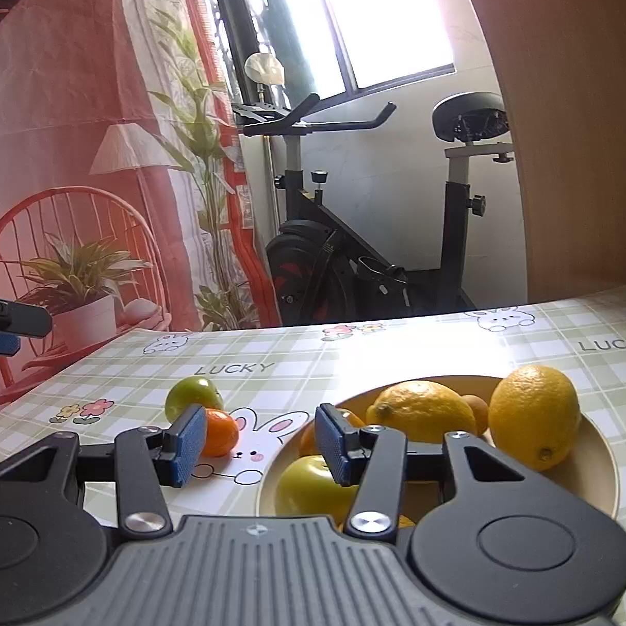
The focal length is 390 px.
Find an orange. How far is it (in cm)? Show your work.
Position in the image: (221, 429)
Opposite edges: (218, 456), (223, 411)
Apparent size = √((223 - 218)² + (456 - 411)²) = 45 px
Physical size ≈ 3.3 cm
Distance = focal length × physical size / apparent size = 390 × 3.3 / 45 = 28.6 cm
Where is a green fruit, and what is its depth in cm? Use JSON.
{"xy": [195, 390], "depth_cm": 30.4}
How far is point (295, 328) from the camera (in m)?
0.509
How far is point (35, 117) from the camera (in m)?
0.633
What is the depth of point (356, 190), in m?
1.389
